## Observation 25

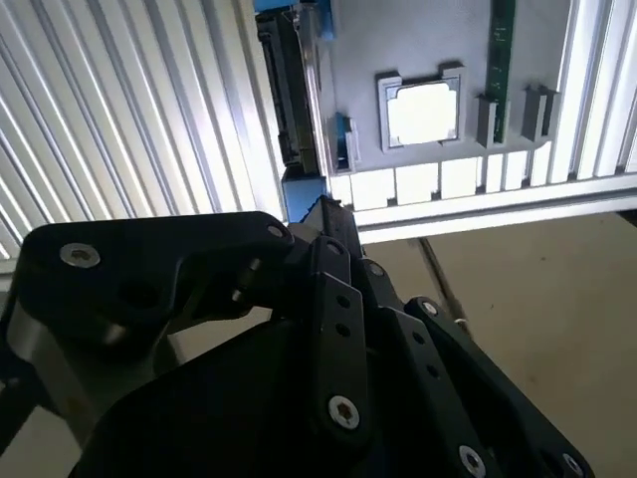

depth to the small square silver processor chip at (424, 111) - 294 millimeters.
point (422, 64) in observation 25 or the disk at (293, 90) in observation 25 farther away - Point (422, 64) in observation 25.
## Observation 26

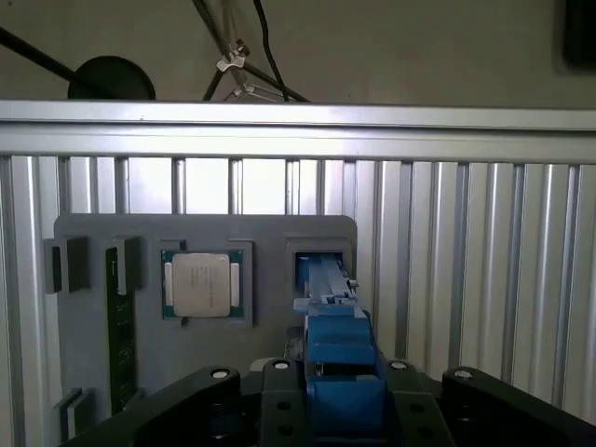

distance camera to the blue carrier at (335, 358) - 108 millimeters.
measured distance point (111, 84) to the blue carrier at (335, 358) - 1085 millimeters.
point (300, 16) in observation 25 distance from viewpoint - 149 millimeters.
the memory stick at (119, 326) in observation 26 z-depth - 239 millimeters.
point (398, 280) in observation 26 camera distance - 265 millimeters.
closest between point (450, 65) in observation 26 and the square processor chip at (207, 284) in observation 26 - The square processor chip at (207, 284) in observation 26.
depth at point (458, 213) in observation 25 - 361 millimeters.
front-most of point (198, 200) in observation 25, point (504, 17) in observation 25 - Point (504, 17) in observation 25.
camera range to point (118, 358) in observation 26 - 237 millimeters.
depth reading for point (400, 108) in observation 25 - 294 millimeters.
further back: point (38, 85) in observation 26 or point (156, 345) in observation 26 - Point (38, 85) in observation 26.
